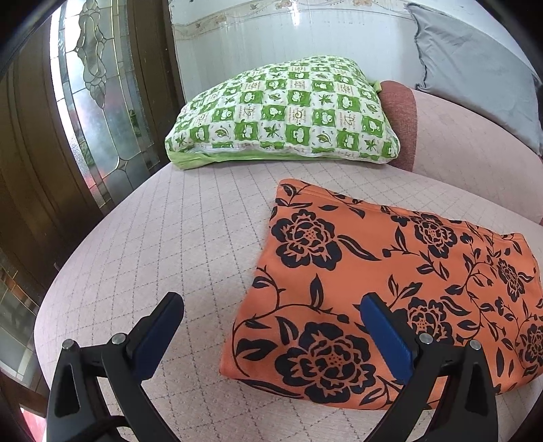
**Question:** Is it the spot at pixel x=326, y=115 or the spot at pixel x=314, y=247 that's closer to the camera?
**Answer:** Between the spot at pixel x=326, y=115 and the spot at pixel x=314, y=247, the lens is nearest to the spot at pixel x=314, y=247.

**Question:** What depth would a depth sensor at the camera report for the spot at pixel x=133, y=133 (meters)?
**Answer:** Measured from the camera, the spot at pixel x=133, y=133 is 0.642m away.

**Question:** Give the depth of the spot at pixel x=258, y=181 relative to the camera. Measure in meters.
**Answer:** From where the picture was taken, the spot at pixel x=258, y=181 is about 0.383m away.

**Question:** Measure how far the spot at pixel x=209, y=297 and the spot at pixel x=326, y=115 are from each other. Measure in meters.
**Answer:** The vector from the spot at pixel x=209, y=297 to the spot at pixel x=326, y=115 has a length of 0.361m.

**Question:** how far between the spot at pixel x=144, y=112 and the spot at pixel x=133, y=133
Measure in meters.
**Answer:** The spot at pixel x=144, y=112 and the spot at pixel x=133, y=133 are 0.102m apart.

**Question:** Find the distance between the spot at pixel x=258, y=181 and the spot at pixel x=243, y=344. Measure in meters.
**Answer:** A string stretched from the spot at pixel x=258, y=181 to the spot at pixel x=243, y=344 would measure 0.304m.

